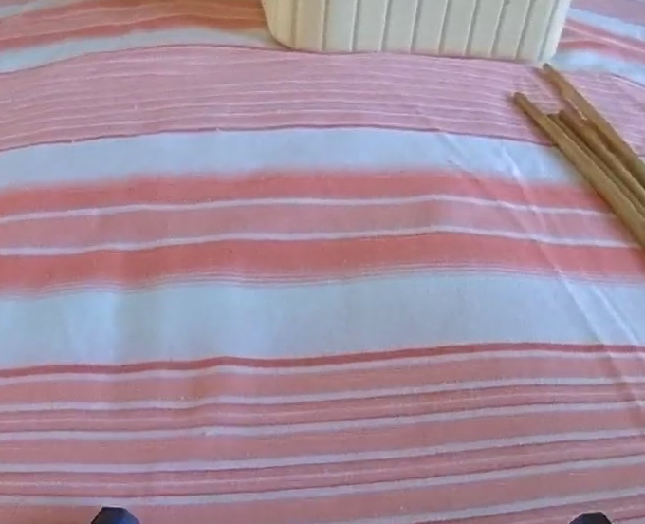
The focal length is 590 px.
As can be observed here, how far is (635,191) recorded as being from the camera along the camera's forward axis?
0.210m

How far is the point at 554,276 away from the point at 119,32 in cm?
25.1

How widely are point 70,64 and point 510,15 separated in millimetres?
220

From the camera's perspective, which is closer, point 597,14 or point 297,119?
point 297,119

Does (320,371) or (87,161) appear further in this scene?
(87,161)

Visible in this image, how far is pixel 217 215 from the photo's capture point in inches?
7.26

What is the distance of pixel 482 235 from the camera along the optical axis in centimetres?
18.5

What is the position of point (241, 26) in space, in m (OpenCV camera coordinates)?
(-0.044, -0.128, 0.296)

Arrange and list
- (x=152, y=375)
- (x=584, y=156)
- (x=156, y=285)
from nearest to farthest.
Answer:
1. (x=152, y=375)
2. (x=156, y=285)
3. (x=584, y=156)

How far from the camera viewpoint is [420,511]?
11.7 centimetres

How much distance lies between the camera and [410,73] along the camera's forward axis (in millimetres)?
263

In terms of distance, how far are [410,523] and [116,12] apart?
0.316m

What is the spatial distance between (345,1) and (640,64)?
20.2cm

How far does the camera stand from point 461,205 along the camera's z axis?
0.196 m

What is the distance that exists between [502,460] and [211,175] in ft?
0.435

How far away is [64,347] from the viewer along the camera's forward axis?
0.472 feet

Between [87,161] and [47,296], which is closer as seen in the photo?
[47,296]

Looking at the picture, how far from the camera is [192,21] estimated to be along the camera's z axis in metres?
0.299

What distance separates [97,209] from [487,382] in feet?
0.436

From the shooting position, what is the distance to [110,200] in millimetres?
187

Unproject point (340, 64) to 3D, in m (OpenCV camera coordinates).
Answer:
(0.008, -0.093, 0.265)

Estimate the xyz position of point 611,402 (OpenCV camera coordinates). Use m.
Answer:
(0.078, 0.036, 0.141)

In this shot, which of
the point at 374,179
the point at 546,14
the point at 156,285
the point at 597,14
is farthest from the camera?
the point at 597,14
